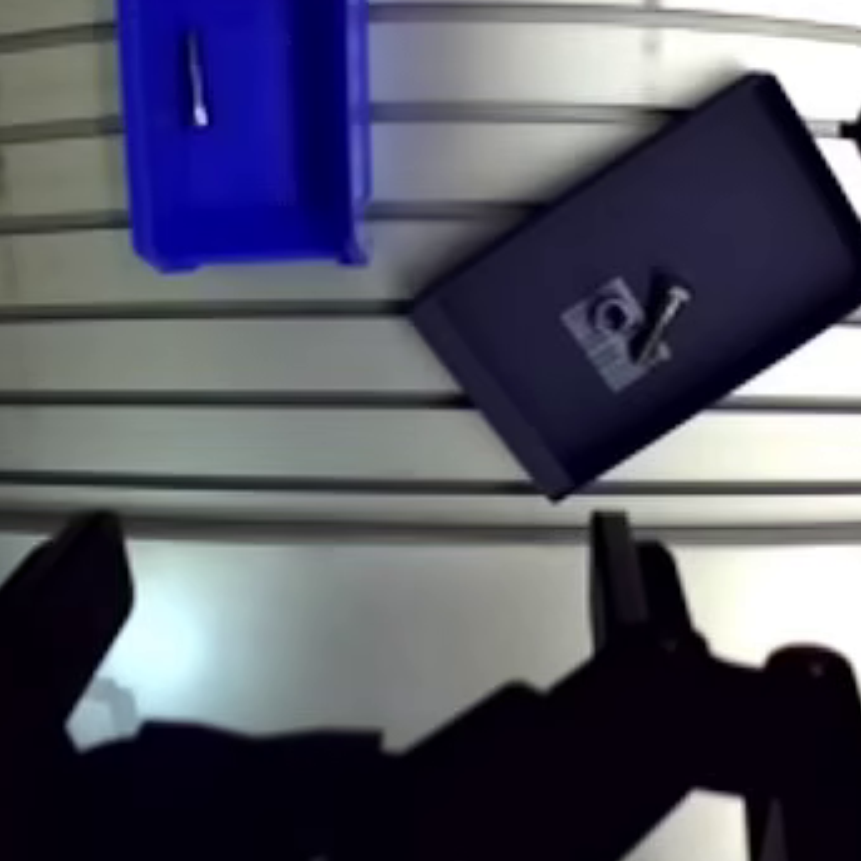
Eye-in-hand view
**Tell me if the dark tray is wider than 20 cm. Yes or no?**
No

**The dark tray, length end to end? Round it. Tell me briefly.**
21 cm or so.

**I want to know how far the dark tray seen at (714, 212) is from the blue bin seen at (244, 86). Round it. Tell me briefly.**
I'd say 24 cm.

